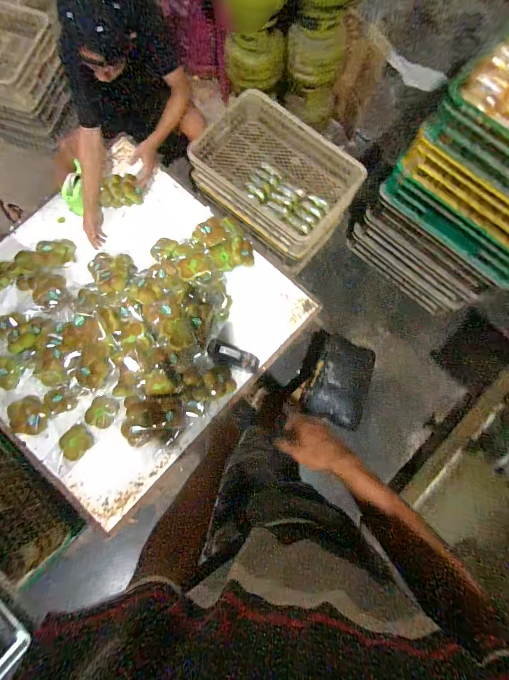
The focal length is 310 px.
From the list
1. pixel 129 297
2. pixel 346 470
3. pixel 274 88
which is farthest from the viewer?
pixel 274 88

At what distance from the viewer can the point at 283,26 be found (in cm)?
127.3

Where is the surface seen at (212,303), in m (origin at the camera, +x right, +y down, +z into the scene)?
(-0.169, -0.141, 1.213)

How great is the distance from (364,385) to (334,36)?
58.51 inches

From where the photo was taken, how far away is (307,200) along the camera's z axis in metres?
1.253

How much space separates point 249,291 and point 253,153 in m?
0.649

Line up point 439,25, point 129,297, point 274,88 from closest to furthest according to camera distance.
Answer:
point 129,297
point 439,25
point 274,88

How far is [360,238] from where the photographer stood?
1512mm

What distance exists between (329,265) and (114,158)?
116.5cm

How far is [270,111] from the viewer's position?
1.323 m

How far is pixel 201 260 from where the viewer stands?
1172mm

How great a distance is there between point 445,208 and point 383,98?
32.41 inches

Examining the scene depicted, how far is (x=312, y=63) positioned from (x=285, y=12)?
0.228 meters

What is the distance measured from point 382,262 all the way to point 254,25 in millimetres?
1125

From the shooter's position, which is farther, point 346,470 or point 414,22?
point 414,22

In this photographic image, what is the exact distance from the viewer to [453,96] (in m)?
0.899

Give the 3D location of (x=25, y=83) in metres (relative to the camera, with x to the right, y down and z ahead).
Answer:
(-1.090, -1.214, 1.448)

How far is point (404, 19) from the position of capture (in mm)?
1285

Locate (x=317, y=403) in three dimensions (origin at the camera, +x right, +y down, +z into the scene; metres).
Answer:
(0.249, 0.252, 1.209)

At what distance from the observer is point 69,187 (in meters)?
1.268

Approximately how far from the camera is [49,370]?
1192 mm

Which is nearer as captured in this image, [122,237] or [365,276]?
[122,237]
